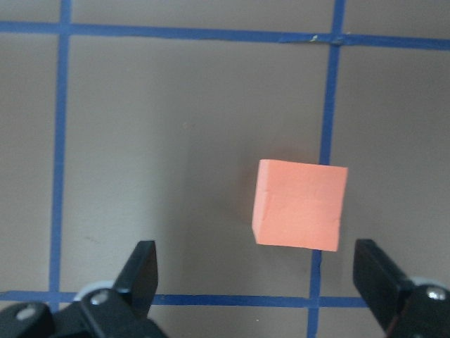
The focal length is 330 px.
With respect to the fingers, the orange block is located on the right.
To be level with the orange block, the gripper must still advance 8.6 cm.
